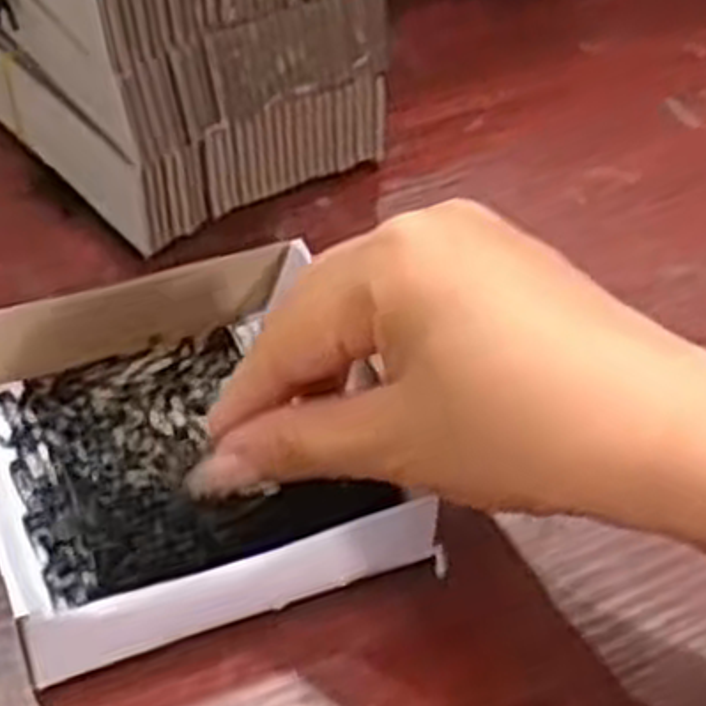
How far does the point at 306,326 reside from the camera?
0.29m

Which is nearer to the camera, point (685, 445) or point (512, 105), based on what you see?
point (685, 445)

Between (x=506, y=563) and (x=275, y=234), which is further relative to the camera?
(x=275, y=234)

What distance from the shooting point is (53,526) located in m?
0.34

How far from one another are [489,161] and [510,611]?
179 millimetres

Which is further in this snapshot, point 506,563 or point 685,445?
point 506,563

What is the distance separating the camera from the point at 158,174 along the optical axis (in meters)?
0.40

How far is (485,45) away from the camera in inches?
20.00

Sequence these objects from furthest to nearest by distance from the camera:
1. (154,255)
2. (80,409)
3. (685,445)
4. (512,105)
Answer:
(512,105), (154,255), (80,409), (685,445)

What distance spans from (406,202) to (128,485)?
5.76 inches

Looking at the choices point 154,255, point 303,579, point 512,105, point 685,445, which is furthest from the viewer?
point 512,105

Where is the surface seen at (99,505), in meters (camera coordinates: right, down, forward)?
(-0.064, 0.038, 0.342)

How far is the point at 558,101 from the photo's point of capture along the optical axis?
1.580 ft

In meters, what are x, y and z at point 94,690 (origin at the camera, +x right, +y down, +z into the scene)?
(-0.059, 0.077, 0.311)

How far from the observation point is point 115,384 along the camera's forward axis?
1.235ft

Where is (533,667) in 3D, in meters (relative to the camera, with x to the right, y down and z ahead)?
(0.043, 0.074, 0.320)

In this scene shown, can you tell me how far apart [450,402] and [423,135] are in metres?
0.21

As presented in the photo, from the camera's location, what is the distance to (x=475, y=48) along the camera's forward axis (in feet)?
1.66

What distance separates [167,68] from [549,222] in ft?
0.44

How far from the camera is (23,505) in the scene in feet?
1.12

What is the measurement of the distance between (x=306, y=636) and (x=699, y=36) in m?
0.31

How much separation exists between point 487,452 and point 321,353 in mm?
44

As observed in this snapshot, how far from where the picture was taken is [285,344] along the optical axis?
29.9 cm
